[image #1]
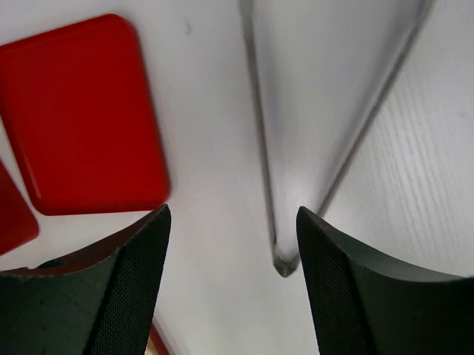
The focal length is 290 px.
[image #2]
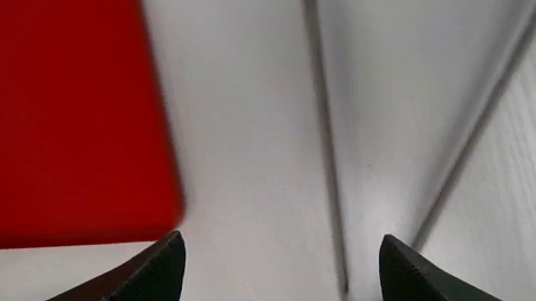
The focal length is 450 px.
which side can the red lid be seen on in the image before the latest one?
Left.

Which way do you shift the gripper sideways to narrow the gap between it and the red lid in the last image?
Left.

